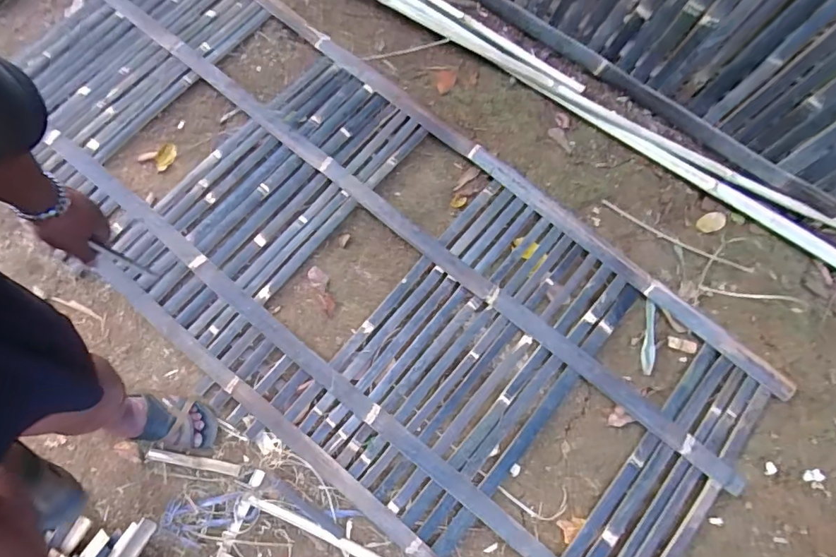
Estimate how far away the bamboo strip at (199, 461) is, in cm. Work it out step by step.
Endpoints: (145, 453), (241, 471)
Actual span ≈ 22.0 cm
Apparent span = √((241 - 145)² + (471 - 453)²) = 98 px
Focal length ≈ 490 px
Depth = focal length × actual span / apparent span = 490 × 22.0 / 98 = 110.0 cm
